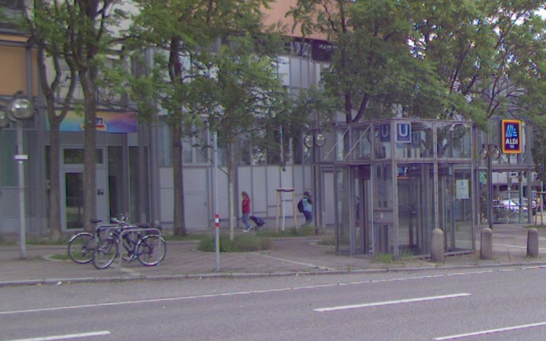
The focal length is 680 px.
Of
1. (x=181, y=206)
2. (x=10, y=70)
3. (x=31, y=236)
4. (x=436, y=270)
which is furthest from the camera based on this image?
(x=181, y=206)

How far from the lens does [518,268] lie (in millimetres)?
14548

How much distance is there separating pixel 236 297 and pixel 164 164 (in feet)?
59.1

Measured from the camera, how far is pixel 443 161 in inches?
727

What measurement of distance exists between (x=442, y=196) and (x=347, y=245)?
3.05 m

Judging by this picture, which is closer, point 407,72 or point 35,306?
point 35,306

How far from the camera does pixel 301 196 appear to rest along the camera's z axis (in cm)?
2848

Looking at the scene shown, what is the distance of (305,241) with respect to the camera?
21.5 metres

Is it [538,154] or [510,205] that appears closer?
[538,154]

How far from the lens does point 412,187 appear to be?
19489mm

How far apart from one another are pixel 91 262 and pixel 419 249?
7833mm

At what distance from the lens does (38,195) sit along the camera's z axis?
24963 mm

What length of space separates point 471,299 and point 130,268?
8.03 m

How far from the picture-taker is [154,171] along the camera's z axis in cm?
2909

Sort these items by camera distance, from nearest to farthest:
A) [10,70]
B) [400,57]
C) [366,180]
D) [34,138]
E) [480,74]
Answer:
[366,180]
[400,57]
[34,138]
[10,70]
[480,74]

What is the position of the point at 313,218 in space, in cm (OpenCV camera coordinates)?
(168, 182, 2706)

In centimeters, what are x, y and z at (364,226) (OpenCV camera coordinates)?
(255, 148, 1860)

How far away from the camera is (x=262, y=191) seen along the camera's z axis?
99.9 ft

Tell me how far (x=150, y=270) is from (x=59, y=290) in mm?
2238

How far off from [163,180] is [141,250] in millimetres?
12780

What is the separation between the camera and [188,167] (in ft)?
97.6

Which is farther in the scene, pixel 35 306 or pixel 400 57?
pixel 400 57

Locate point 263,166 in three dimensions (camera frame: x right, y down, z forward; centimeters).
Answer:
(-29, -16, 3049)
